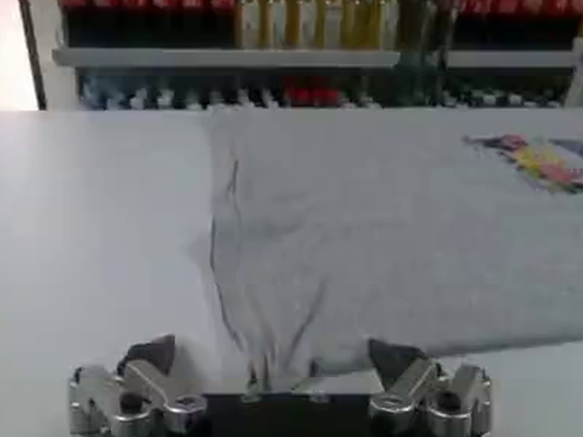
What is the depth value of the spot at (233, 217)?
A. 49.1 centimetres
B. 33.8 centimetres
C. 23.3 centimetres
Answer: B
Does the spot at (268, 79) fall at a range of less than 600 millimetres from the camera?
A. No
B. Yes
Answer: A
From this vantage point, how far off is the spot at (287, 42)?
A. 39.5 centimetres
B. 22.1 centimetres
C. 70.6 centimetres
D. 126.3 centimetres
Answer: D
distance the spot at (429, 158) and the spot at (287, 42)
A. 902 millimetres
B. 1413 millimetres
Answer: A
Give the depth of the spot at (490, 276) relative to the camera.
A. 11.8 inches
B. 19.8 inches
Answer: A
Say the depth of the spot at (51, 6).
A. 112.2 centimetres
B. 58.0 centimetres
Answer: A
